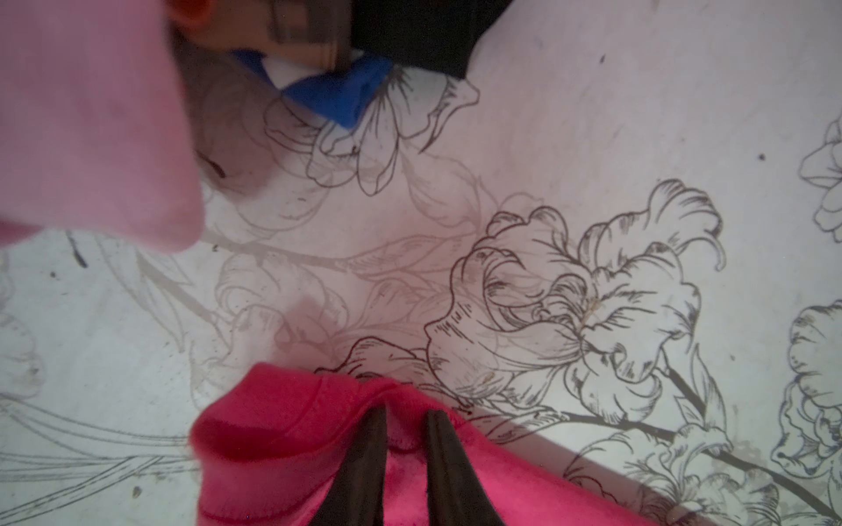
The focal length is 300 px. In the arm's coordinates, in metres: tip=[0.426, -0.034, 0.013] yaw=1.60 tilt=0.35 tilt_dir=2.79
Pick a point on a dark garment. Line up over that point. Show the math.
Dark garment: pixel (425, 33)
Going straight down, the gripper lands at: (409, 424)
Gap right in the picture: about 0.002 m
Gap up in the picture: about 0.102 m
Picture right, in the arm's axes = (cos(yaw), sin(yaw)) = (cos(1.60), sin(1.60)) = (-0.029, 1.000)
Picture up, in the arm's axes = (-sin(yaw), cos(yaw)) = (-1.000, -0.029)
Move = gap right * picture right + gap up * picture up = 0.002 * (-0.029, 1.000) + 0.102 * (-1.000, -0.029) = (-0.102, -0.001) m
Goal = tip + move = (0.426, -0.034) + (-0.102, -0.001) = (0.324, -0.035) m
Distance to move = sqrt((-0.102)^2 + (-0.001)^2) = 0.102 m
Already lined up (within 0.02 m)? 0.102 >= 0.02, so no
